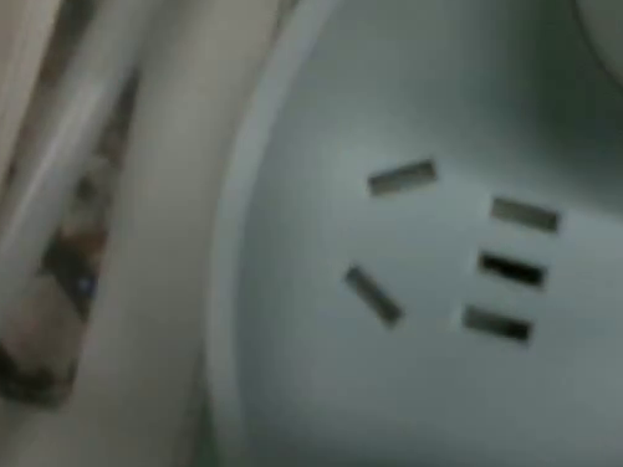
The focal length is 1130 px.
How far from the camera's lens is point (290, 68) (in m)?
0.13

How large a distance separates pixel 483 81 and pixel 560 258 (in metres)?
0.02

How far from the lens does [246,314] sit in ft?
0.44

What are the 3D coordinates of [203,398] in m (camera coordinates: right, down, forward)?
(-0.015, 0.023, 0.161)

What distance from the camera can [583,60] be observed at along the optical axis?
0.12 meters

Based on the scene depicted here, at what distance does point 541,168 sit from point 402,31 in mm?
21

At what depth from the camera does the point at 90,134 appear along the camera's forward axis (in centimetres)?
13.7

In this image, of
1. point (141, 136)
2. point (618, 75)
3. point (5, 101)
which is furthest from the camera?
point (141, 136)

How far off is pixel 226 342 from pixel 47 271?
39mm

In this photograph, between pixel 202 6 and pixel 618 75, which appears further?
pixel 202 6

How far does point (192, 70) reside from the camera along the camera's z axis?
15.6 cm

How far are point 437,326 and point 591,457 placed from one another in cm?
2.3

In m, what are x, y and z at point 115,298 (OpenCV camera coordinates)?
(-0.027, 0.009, 0.162)

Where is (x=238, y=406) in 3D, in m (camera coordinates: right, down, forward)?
(-0.009, 0.020, 0.135)

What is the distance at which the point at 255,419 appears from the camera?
0.439 ft

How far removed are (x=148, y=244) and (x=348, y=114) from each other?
1.77 inches

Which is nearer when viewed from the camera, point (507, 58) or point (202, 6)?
point (507, 58)

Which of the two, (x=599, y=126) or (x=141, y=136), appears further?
(x=141, y=136)

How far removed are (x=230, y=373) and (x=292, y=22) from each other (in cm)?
4.1

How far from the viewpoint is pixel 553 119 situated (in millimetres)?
120

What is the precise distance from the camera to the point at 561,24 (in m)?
0.12

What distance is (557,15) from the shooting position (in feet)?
0.39

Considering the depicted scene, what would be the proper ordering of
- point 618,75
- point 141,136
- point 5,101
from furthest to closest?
point 141,136 > point 5,101 > point 618,75
